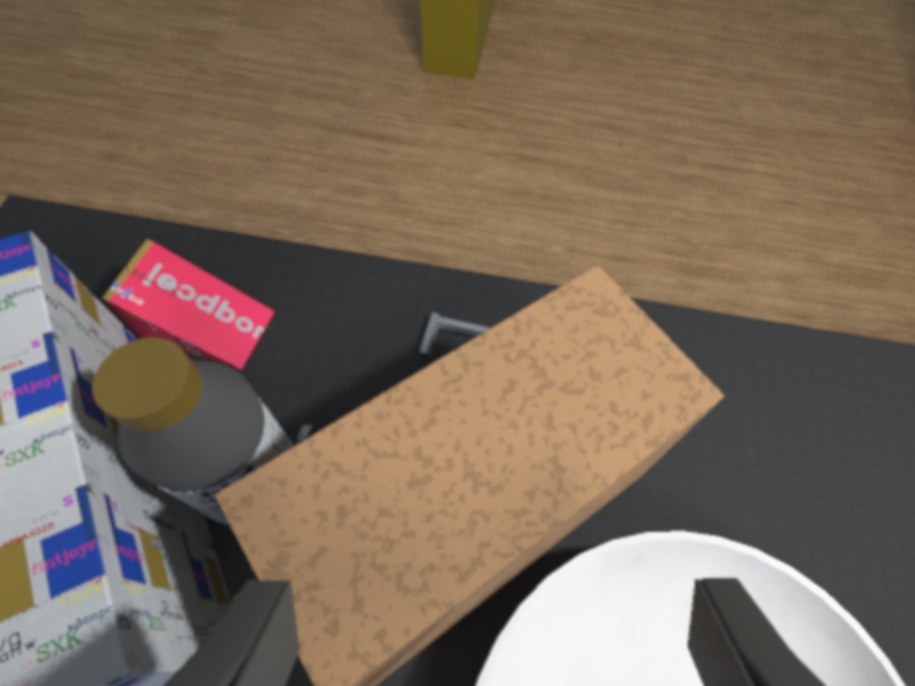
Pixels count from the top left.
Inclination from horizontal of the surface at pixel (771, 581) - 62°
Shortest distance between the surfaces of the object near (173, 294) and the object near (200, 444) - 43 millimeters
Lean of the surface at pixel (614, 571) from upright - 35°
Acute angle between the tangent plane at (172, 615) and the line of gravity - 0°
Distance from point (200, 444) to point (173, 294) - 149 millimeters
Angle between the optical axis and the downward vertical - 29°
